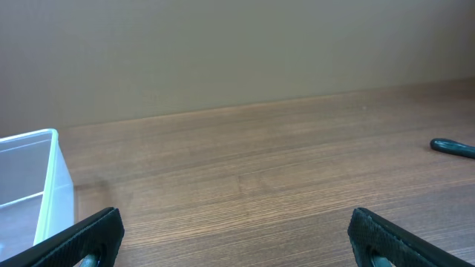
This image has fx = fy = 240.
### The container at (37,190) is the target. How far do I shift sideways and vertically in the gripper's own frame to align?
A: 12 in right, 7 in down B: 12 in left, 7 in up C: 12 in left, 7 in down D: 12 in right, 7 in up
C

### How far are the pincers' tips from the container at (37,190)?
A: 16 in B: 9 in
A

